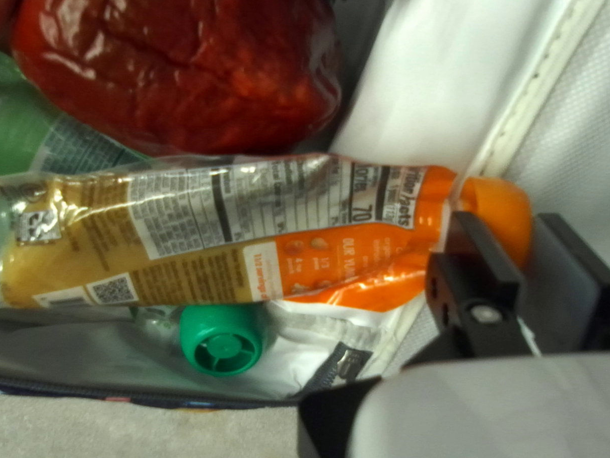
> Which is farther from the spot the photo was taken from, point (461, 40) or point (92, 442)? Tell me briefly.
Given point (461, 40) and point (92, 442), the farther one from the lens is point (92, 442).
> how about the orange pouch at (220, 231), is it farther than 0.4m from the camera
No.
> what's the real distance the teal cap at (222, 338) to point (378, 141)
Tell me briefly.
The direct distance between the teal cap at (222, 338) and point (378, 141) works out to 0.087m.
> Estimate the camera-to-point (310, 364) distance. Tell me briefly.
Along the camera's viewing axis, point (310, 364) is 0.208m out.
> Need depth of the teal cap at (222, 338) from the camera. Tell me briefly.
The teal cap at (222, 338) lies at roughly 0.191m from the camera.
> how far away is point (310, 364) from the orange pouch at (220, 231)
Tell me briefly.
Going straight from the orange pouch at (220, 231) to point (310, 364) covers 0.074m.
